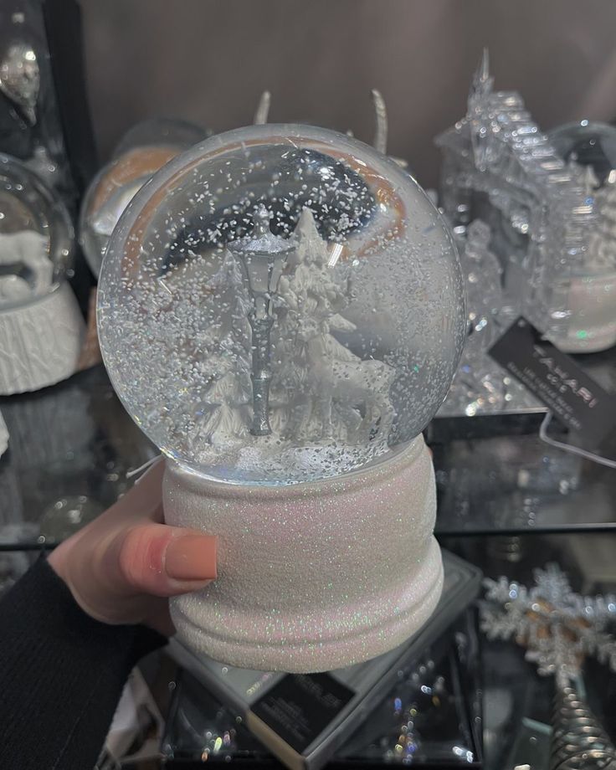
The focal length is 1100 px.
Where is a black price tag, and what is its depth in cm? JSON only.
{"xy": [302, 706], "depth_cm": 41.7}
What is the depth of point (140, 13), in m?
0.492
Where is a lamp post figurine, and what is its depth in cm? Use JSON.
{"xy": [261, 317], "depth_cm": 29.1}
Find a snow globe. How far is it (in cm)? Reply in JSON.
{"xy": [290, 383], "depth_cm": 29.6}
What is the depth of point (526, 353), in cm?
40.1
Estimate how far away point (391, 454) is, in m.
0.298
